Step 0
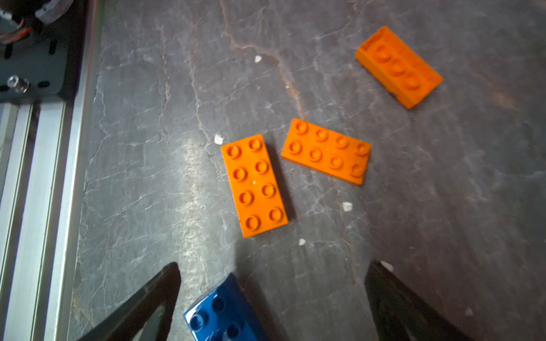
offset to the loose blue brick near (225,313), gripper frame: Left 26 mm / down 42 mm / forward 6 mm.
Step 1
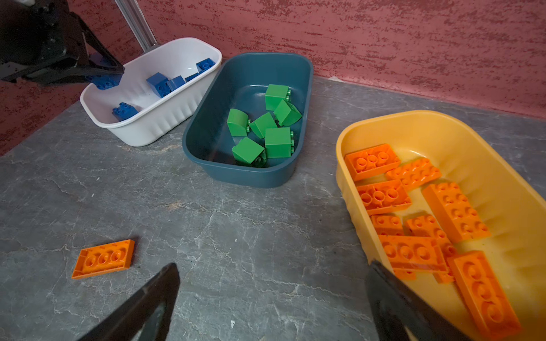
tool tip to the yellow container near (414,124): 272 mm.
